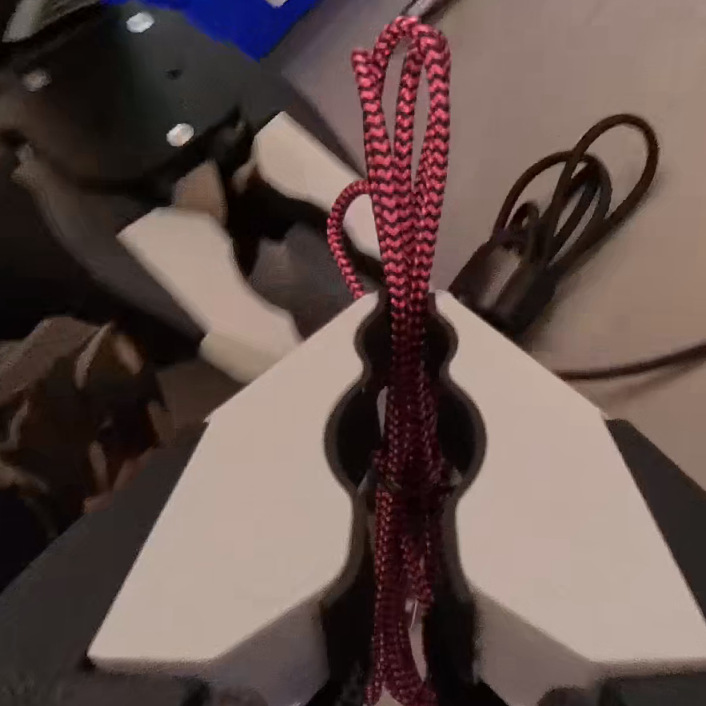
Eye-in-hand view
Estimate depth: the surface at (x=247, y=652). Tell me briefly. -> 0.065 m from the camera.
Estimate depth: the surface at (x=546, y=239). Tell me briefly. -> 0.219 m from the camera.
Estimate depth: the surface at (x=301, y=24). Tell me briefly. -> 0.364 m from the camera.
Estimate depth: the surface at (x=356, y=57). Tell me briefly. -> 0.133 m from the camera.
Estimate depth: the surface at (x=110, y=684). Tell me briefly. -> 0.063 m from the camera.
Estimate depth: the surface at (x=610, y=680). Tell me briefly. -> 0.060 m from the camera.
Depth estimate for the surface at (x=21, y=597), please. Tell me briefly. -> 0.072 m.
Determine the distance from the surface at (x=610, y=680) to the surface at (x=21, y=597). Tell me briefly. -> Close to 0.061 m.
